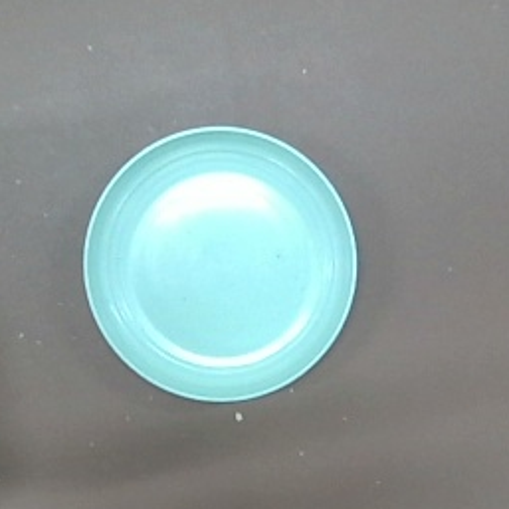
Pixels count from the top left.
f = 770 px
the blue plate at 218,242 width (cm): 19.8
